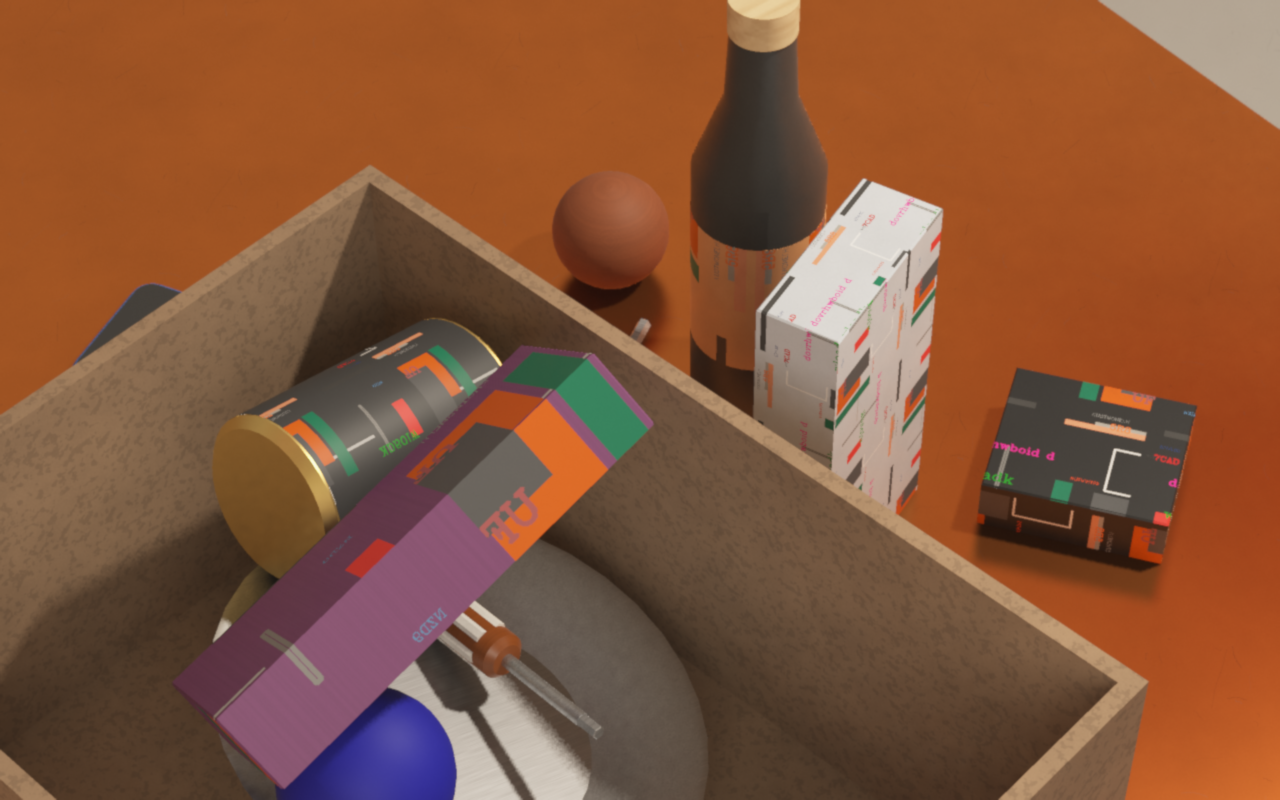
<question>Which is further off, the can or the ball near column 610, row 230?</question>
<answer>The ball.</answer>
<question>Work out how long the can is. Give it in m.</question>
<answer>0.12 m.</answer>
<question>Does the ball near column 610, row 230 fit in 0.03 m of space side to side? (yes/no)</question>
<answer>No.</answer>
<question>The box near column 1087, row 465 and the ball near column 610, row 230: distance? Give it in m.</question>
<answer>0.25 m.</answer>
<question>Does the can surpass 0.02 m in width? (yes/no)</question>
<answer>Yes.</answer>
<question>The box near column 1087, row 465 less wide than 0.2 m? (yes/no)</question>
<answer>Yes.</answer>
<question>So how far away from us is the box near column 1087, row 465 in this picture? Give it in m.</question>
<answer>1.23 m.</answer>
